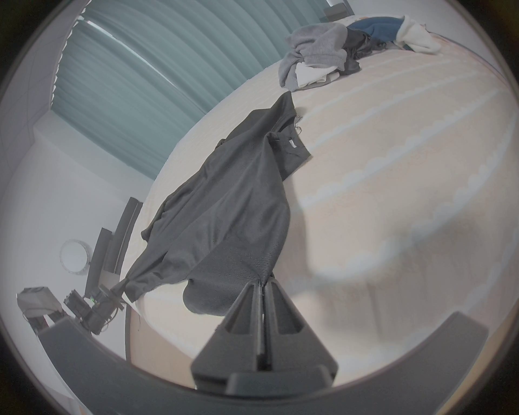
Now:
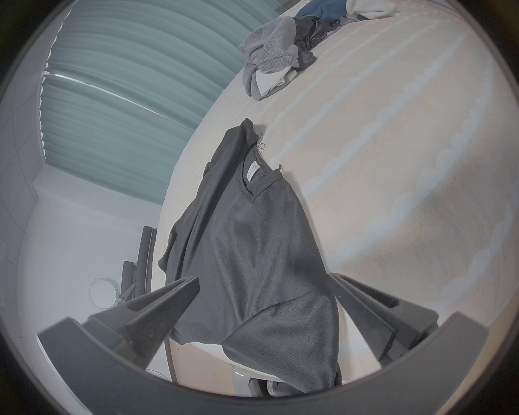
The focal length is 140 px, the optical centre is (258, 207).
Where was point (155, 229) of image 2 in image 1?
[141, 203]
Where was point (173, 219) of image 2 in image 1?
[165, 193]
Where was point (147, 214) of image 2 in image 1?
[137, 186]
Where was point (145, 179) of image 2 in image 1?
[144, 149]
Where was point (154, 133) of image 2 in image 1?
[166, 105]
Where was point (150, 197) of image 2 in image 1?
[144, 169]
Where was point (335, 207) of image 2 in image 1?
[381, 200]
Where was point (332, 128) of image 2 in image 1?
[378, 129]
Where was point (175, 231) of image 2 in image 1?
[167, 202]
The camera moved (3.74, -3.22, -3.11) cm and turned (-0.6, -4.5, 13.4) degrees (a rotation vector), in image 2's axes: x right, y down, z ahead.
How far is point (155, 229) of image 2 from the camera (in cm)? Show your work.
Match in image 1: (141, 203)
Lens distortion: too large to triangulate
Depth ≈ 207.8 cm
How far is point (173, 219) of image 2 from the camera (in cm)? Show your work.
Match in image 1: (165, 193)
Lens distortion: too large to triangulate
Depth ≈ 57.9 cm
